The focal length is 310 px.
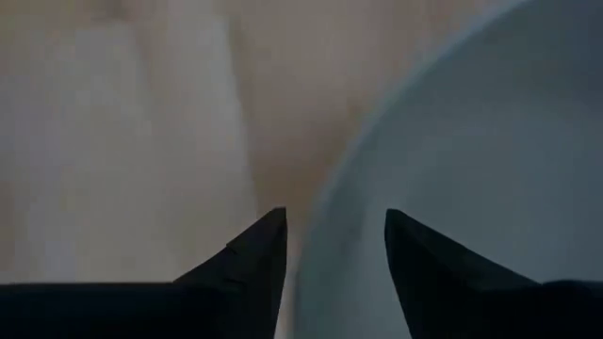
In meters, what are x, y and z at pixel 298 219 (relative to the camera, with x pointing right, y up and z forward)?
(-0.003, -0.022, 0.141)

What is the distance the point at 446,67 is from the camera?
12.5 cm

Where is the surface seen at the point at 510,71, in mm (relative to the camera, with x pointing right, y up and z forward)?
(83, 40, 123)

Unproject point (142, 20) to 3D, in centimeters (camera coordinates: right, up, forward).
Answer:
(-7.5, 7.0, 14.1)

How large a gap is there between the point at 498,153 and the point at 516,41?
0.04 m

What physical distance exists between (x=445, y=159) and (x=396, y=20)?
0.06 m

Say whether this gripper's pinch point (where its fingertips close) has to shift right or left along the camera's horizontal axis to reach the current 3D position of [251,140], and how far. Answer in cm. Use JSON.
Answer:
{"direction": "left", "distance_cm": 3.5}

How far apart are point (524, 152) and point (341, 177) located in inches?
3.01

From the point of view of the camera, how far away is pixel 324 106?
0.440ft

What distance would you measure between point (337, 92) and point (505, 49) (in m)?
0.07

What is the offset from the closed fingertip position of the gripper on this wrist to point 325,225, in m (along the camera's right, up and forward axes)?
(-0.001, -0.006, 0.029)

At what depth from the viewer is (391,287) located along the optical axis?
139 millimetres

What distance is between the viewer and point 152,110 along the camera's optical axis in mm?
145

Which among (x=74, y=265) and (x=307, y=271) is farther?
(x=74, y=265)

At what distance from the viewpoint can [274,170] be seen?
0.14 meters

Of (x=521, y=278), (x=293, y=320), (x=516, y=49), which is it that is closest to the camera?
(x=521, y=278)

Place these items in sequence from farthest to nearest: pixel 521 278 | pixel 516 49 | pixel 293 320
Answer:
1. pixel 293 320
2. pixel 516 49
3. pixel 521 278

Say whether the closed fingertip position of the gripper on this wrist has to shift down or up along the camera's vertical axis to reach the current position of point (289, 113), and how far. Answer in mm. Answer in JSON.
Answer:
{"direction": "up", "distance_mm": 44}

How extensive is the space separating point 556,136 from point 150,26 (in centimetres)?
18.3

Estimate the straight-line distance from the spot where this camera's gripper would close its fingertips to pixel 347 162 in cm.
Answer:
3.5

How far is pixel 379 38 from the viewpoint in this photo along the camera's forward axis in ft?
0.42

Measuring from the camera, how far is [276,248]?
84mm

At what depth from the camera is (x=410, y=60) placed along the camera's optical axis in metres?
0.13

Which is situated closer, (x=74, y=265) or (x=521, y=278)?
(x=521, y=278)

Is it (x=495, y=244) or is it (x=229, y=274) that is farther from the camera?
(x=495, y=244)

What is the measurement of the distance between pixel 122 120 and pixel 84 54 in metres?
0.04

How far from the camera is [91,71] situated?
147mm
